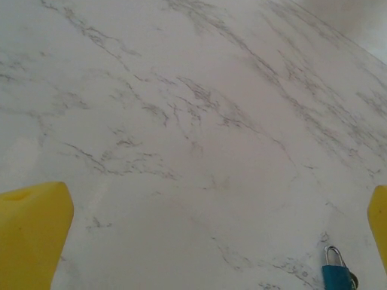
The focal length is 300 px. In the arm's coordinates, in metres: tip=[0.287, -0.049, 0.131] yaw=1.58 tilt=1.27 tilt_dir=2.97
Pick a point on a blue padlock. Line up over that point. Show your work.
Blue padlock: pixel (337, 276)
Where the gripper would land: (120, 269)
Error right in the image: about 0.172 m
Error up in the image: about 0.011 m, after correcting for the viewing angle (in raw pixels, the point is below the landing spot)
Image right, in the arm's axes = (cos(yaw), sin(yaw)) = (cos(1.58), sin(1.58)) = (-0.009, 1.000)
Image up, in the arm's axes = (-sin(yaw), cos(yaw)) = (-1.000, -0.009)
Move = error right * image right + error up * image up = 0.172 * (-0.009, 1.000) + 0.011 * (-1.000, -0.009) = (-0.013, 0.172) m
New position = tip + move = (0.287, -0.049) + (-0.013, 0.172) = (0.274, 0.123) m
Distance to move = sqrt((-0.013)^2 + 0.172^2) = 0.172 m
Lined up before the move (within 0.02 m)? 0.172 >= 0.02, so no
